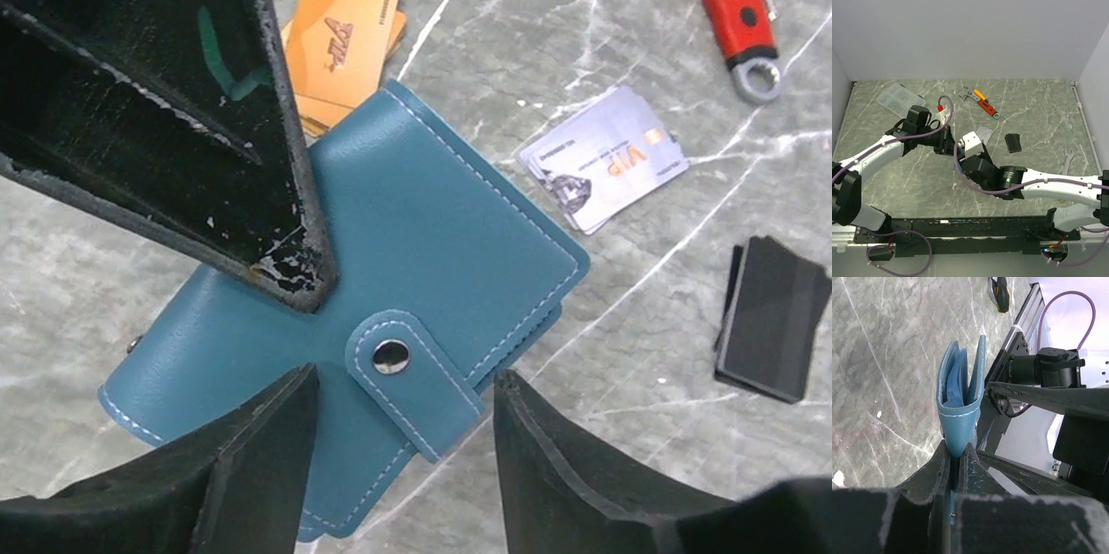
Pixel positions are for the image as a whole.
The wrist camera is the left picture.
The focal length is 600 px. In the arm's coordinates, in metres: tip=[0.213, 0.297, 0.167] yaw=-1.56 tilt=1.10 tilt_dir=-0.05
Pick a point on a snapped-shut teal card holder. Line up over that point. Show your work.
Snapped-shut teal card holder: pixel (423, 238)
Spot straight below the gripper: (401, 381)
Offset right in the image ≈ 0.003 m
Offset up in the image ≈ 0.033 m
Image right, in the arm's axes = (cos(yaw), sin(yaw)) = (cos(-1.56), sin(-1.56)) = (0.011, -1.000)
Image up, in the arm's axes = (-sin(yaw), cos(yaw)) = (1.000, 0.011)
Move = offset right × image right + offset up × image up = 0.003 × (0.011, -1.000) + 0.033 × (1.000, 0.011) = (0.033, -0.003) m
New position = tip + move = (0.213, 0.297) + (0.033, -0.003) = (0.246, 0.294) m
Length of the move = √(0.033² + (-0.003)²) = 0.033 m
Lined up before moving (within 0.02 m)? 0.033 ≥ 0.02, so no
